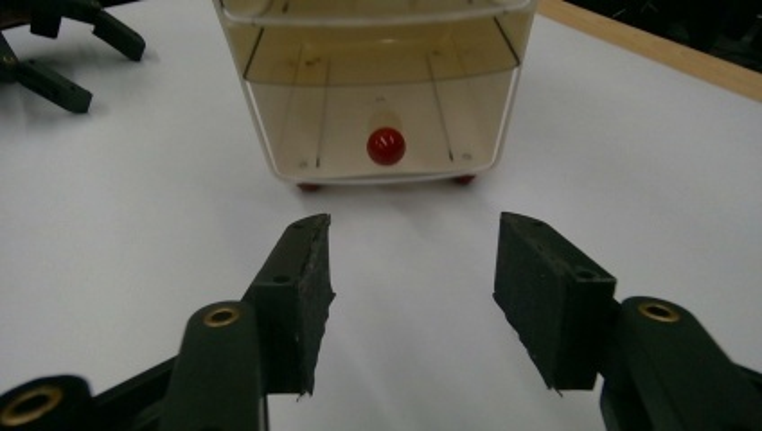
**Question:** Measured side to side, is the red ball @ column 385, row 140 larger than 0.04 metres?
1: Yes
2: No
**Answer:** 2

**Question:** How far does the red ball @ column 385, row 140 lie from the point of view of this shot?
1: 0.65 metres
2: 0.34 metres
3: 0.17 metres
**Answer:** 3

